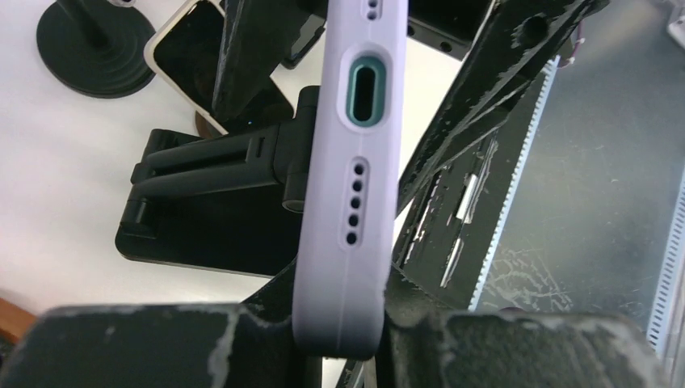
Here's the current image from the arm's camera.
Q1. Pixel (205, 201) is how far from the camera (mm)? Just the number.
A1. 188

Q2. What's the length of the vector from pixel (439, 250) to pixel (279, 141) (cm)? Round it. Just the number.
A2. 39

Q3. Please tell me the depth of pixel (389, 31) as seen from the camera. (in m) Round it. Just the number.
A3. 0.07

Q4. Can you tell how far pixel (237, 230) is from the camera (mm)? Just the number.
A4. 194

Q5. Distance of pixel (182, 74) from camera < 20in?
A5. Yes.

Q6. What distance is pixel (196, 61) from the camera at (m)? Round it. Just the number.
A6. 0.29

